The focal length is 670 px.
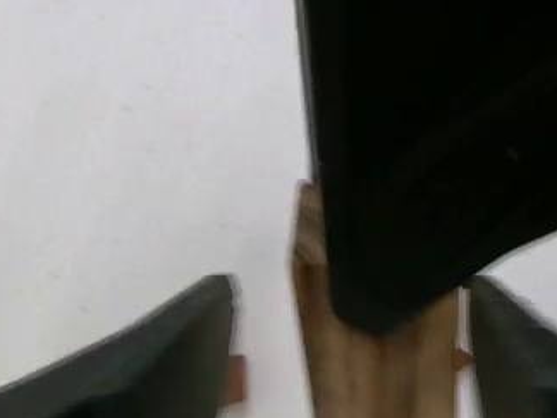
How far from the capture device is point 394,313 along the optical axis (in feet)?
0.364

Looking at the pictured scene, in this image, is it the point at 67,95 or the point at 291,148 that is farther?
the point at 67,95

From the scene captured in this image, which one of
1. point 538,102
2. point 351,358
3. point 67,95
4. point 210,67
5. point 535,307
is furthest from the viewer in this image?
point 67,95

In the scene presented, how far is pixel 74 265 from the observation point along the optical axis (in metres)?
0.488

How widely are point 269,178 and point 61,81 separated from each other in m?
0.182

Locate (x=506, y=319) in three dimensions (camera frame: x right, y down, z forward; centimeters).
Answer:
(3.8, 1.8, 10.7)

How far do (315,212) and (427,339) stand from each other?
0.040 metres

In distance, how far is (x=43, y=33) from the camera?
53.5 centimetres

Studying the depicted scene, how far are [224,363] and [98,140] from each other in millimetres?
390

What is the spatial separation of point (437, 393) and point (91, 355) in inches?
3.13

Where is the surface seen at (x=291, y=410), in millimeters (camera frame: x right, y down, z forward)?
(9, 125, 421)

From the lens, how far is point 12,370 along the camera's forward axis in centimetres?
48.8

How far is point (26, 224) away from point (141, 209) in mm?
90

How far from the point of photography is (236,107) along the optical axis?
1.551 ft

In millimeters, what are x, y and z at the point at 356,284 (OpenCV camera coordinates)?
(13, 12, 107)

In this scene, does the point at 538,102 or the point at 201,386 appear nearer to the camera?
the point at 538,102

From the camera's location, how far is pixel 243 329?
1.446 ft

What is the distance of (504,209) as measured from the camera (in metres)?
0.092

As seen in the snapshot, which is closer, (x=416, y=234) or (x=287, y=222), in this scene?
(x=416, y=234)

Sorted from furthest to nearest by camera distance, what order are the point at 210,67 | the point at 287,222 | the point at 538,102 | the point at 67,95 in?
the point at 67,95 → the point at 210,67 → the point at 287,222 → the point at 538,102

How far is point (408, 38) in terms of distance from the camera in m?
0.080

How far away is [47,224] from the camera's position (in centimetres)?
50.1

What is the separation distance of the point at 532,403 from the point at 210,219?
39.1 cm
